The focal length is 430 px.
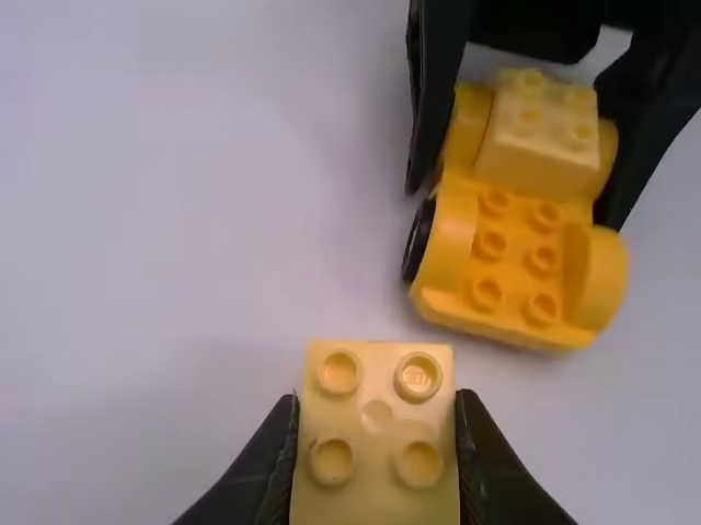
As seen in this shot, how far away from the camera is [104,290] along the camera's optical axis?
0.127 meters

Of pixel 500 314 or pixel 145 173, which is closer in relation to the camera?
pixel 500 314

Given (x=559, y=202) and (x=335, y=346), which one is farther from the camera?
(x=559, y=202)

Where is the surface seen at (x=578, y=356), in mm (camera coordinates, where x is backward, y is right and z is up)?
(-137, 71, -29)

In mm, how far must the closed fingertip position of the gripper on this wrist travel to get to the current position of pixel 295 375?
34

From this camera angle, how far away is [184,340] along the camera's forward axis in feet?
0.405

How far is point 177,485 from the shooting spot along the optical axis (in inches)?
4.21

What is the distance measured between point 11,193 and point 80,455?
0.089 metres

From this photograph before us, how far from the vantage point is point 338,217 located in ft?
0.492

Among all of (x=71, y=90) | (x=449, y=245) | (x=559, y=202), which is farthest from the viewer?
(x=71, y=90)

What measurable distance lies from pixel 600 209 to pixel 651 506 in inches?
3.47

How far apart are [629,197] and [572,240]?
0.027 m

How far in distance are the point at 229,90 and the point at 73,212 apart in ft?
0.246

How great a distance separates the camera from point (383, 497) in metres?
0.083

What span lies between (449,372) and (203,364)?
7.0 centimetres

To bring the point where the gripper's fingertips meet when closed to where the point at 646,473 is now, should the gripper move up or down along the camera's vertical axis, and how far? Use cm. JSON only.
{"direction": "down", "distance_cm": 2.6}

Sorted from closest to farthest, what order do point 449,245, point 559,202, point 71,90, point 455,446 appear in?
point 455,446 → point 449,245 → point 559,202 → point 71,90

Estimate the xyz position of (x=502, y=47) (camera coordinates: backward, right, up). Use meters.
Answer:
(-0.176, 0.059, 0.091)

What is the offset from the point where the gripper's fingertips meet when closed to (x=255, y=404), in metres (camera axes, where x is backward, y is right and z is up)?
(-0.023, -0.029, -0.004)

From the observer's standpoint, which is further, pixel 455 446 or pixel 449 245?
pixel 449 245

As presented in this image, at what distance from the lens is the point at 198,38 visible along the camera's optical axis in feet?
0.600

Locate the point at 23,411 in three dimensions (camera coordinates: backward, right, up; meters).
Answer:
(-0.110, -0.087, -0.038)

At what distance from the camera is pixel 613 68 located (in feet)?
0.511

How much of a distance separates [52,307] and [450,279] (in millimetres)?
114

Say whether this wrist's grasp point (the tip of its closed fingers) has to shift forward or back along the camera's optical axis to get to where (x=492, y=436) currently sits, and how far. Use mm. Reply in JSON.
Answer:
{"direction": "back", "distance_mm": 22}

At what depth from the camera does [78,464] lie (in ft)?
0.348

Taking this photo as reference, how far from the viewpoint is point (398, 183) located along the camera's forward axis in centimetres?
16.0
